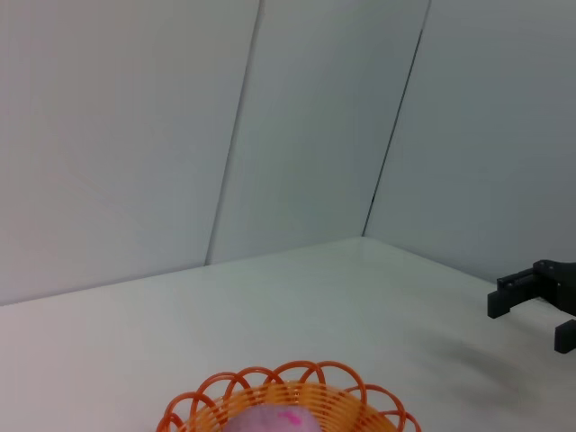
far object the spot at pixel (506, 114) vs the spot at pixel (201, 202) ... the spot at pixel (506, 114)
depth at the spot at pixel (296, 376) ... 43.3cm
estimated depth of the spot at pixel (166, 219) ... 54.7cm
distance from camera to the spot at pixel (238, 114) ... 57.6cm
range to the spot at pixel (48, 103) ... 41.5cm
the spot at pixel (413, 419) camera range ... 34.4cm
